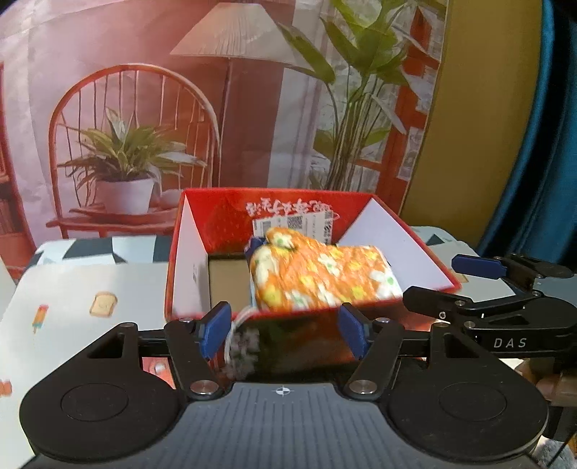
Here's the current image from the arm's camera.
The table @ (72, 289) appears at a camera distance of 33 centimeters.
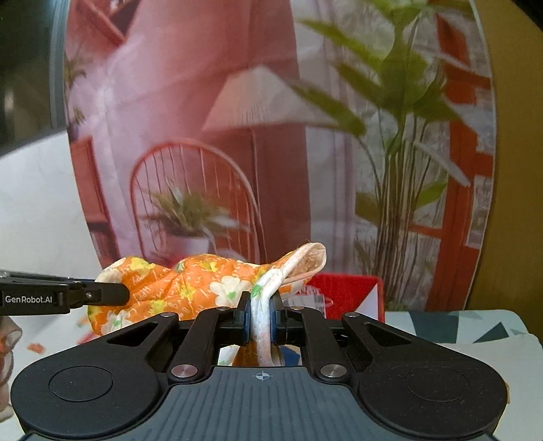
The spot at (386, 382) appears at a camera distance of 5 centimeters.
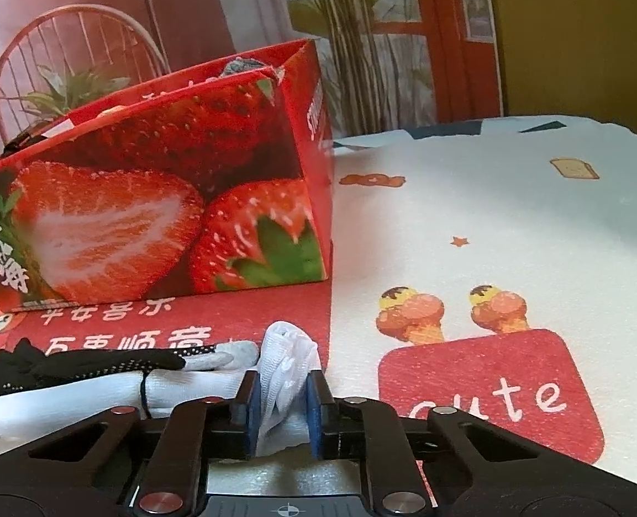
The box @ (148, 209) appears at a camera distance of 23 centimeters.
